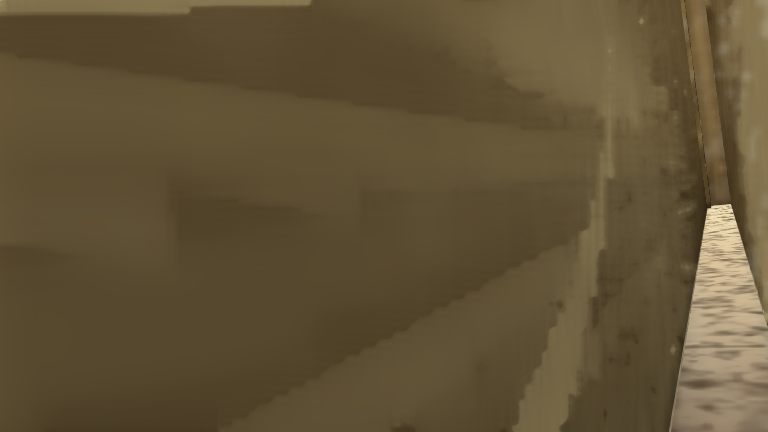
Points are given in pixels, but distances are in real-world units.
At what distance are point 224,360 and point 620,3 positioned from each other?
0.742 m

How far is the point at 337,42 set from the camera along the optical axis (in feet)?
0.500

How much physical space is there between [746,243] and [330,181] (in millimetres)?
1752

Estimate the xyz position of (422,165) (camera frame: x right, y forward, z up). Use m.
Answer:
(0.012, 0.188, 0.015)

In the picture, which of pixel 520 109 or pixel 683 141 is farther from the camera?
pixel 683 141

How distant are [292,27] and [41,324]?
0.270ft

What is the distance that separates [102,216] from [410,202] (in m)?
0.101

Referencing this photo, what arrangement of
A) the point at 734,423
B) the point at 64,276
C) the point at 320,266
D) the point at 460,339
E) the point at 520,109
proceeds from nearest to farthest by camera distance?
the point at 64,276, the point at 320,266, the point at 460,339, the point at 520,109, the point at 734,423

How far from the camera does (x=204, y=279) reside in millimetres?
105

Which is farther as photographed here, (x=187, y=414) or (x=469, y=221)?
(x=469, y=221)

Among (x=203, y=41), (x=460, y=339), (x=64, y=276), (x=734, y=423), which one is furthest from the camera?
(x=734, y=423)

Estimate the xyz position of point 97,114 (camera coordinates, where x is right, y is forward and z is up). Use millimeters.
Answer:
(-42, 90, 15)

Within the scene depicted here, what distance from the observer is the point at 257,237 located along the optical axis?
4.65 inches

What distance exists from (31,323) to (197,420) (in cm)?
3.3

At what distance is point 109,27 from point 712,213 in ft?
11.417

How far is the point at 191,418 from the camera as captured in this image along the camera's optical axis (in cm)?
9.9

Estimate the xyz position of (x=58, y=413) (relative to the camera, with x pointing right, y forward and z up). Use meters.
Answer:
(-0.042, 0.080, -0.025)

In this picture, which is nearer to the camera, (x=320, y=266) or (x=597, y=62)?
(x=320, y=266)

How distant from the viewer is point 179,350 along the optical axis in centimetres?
9.9

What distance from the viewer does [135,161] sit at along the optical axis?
0.313 ft

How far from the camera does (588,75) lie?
1.549ft

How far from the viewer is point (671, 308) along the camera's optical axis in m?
0.859

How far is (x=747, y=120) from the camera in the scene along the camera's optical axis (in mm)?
850
